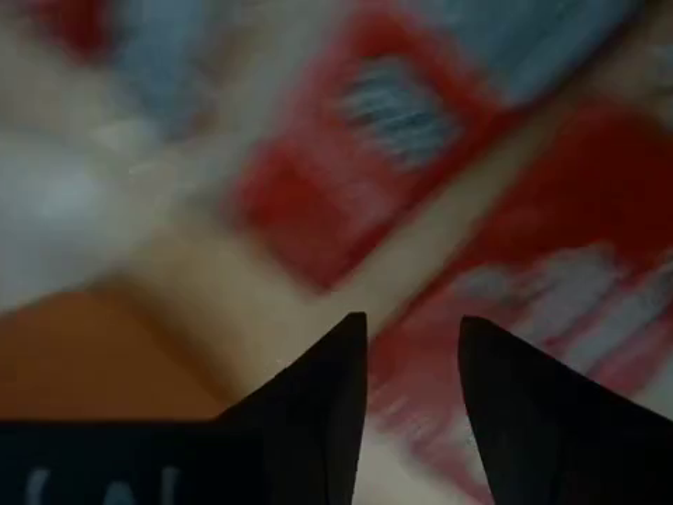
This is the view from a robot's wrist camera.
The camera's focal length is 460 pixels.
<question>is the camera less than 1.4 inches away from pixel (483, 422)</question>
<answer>no</answer>
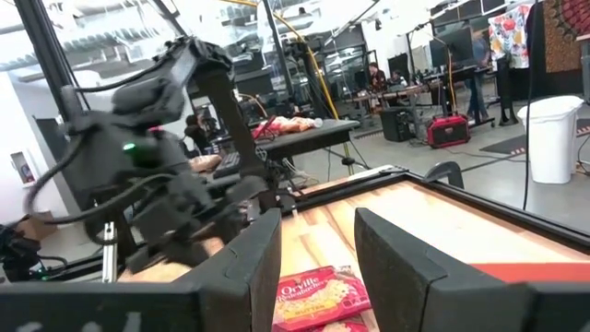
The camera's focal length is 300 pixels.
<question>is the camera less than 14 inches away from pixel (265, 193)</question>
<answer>no</answer>
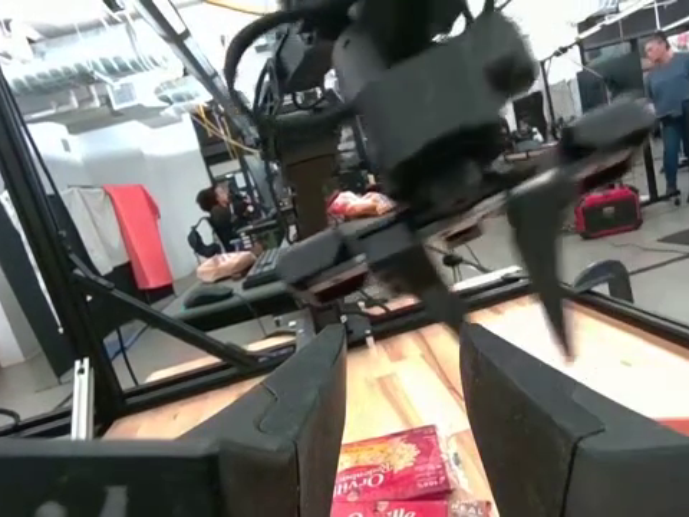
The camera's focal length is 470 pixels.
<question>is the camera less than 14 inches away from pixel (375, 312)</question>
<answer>no</answer>
